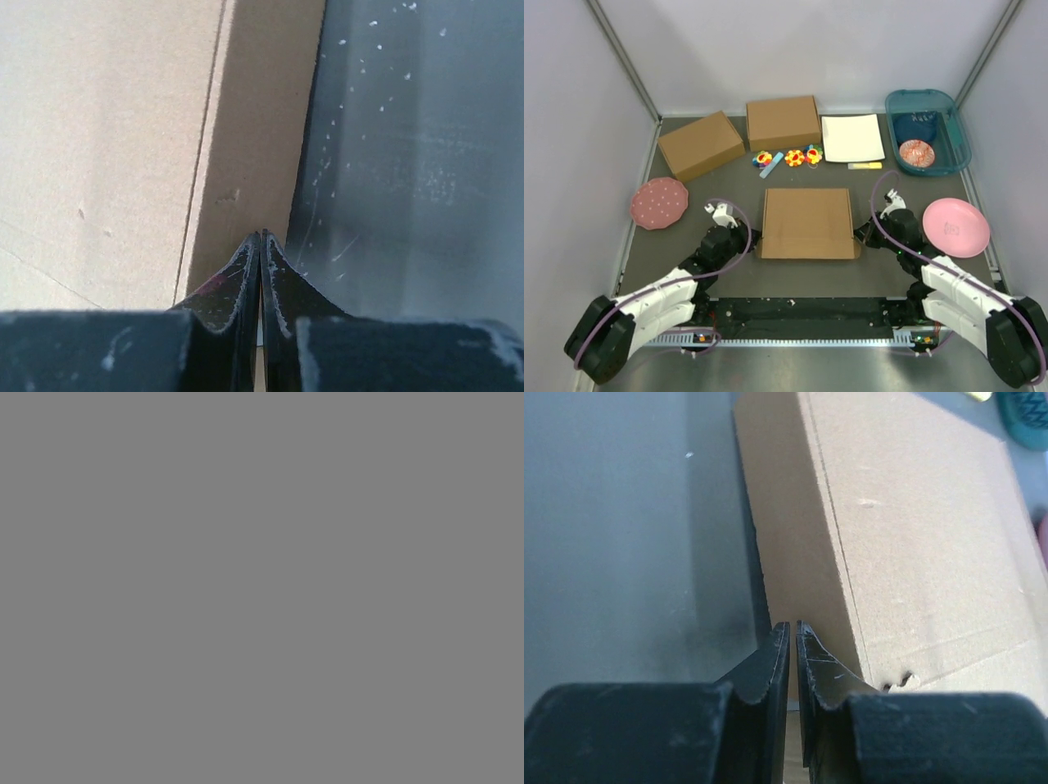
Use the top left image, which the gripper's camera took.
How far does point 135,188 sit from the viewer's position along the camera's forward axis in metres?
0.145

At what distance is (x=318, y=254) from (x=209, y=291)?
0.106 metres

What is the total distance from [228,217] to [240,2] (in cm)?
7.5

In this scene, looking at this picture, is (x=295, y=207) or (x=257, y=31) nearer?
(x=257, y=31)

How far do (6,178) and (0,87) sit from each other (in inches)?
2.60

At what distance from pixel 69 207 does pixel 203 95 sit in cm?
9.2

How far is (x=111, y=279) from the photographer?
150mm

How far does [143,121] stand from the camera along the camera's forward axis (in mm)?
145

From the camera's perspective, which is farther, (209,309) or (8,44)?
(8,44)

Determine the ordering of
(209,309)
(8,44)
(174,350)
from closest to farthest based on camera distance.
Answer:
(174,350) → (209,309) → (8,44)

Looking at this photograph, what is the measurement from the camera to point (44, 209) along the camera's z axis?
0.619 feet

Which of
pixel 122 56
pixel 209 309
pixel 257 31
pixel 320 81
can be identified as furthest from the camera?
pixel 320 81

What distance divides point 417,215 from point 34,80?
0.215 metres

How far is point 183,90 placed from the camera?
0.133 meters

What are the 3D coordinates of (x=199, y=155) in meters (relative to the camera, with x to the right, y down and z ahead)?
(-0.021, -0.014, 0.127)

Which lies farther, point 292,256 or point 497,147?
point 292,256

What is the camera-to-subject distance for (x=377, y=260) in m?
0.168

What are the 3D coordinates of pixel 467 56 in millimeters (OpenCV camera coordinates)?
(80, -54, 141)

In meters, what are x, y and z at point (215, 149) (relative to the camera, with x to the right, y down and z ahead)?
(-0.016, -0.016, 0.127)

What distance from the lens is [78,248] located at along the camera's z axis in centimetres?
16.6

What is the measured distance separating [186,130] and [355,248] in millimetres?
95

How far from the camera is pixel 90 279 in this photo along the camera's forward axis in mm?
159

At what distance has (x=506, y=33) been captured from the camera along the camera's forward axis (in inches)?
5.24
